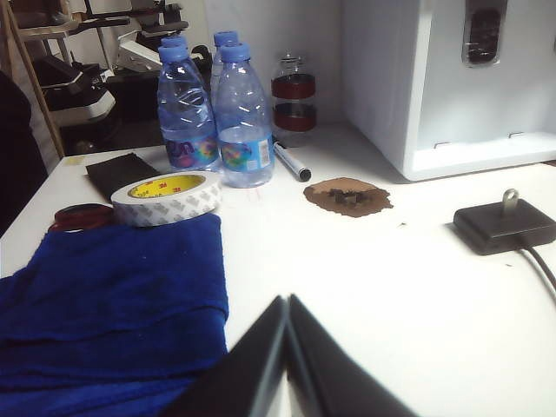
Where along the depth axis is the spot at pixel <213, 311>, counting from the camera? Round it.
=> around 31 centimetres
Determine the distance from the spot at pixel <189, 363> to the spot at pixel <287, 376>. Round it.
=> around 23 centimetres
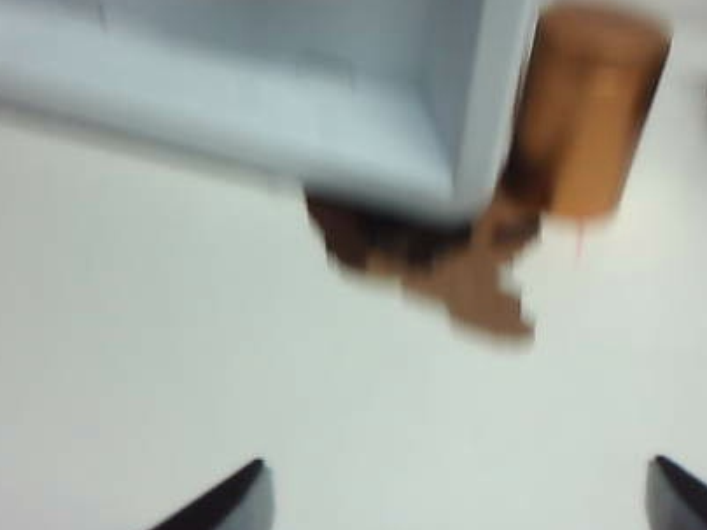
Where along the depth axis is the spot at pixel <154, 462>, counting from the camera? Round it.
=> around 21 centimetres
Determine the distance from the spot at pixel <30, 35> to the spot at pixel <39, 90>. Round it.
=> around 4 centimetres
